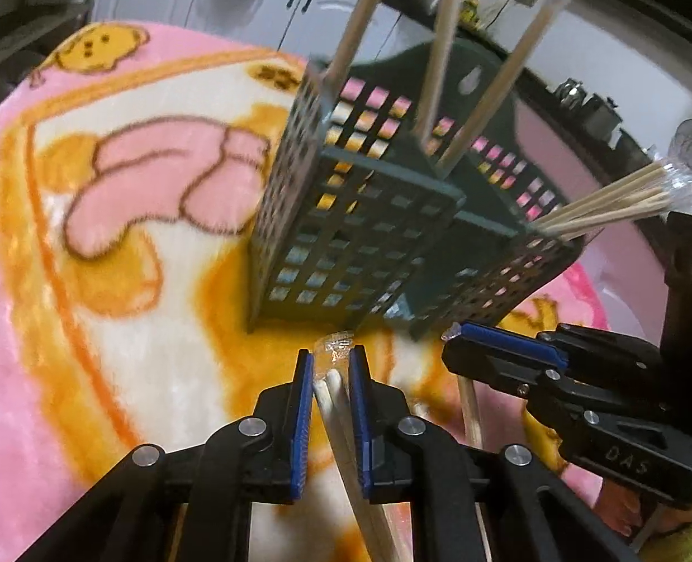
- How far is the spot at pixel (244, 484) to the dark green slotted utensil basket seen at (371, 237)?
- 10.8 cm
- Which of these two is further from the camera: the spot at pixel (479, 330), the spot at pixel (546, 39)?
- the spot at pixel (546, 39)
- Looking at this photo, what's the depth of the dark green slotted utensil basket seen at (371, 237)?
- 14.4 cm
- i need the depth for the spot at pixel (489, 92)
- 12.5 cm
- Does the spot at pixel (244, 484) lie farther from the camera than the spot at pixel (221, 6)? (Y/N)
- N
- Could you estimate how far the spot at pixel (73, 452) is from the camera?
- 9.8 cm
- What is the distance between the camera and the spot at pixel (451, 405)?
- 20.6 cm
